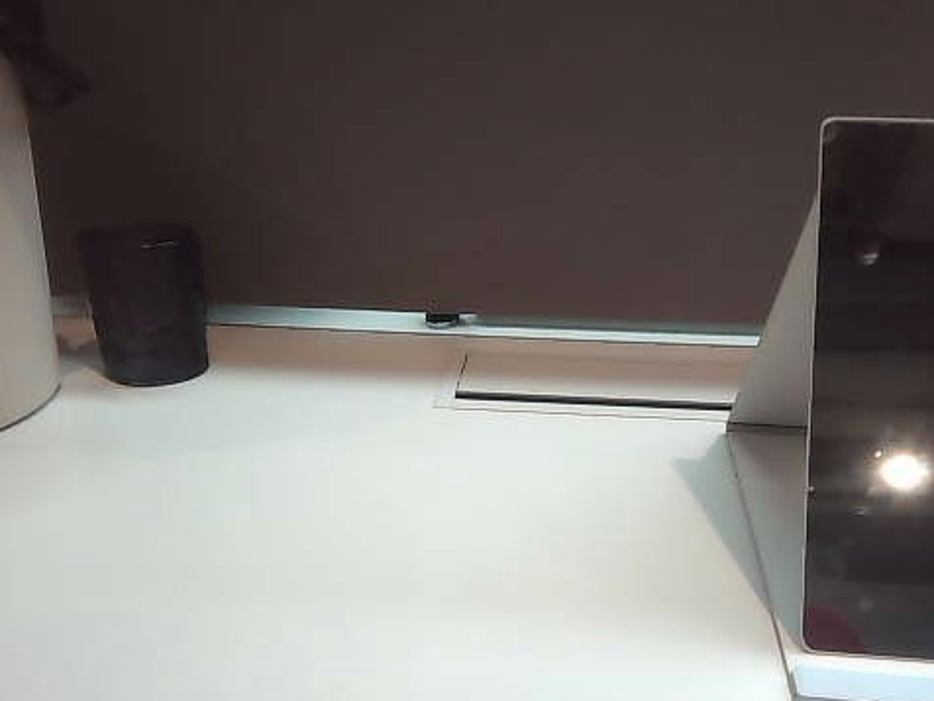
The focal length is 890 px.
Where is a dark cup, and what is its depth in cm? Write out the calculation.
Location: (146, 285)
Edges: (136, 224), (154, 384)
Span in the image = √((154 - 136)² + (384 - 224)²) = 161 px
Physical span ≈ 11.1 cm
Depth = focal length × physical span / span in the image = 890 × 11.1 / 161 = 61.4 cm
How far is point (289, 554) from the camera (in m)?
0.444
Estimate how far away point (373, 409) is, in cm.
60.9
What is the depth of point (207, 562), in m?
0.438
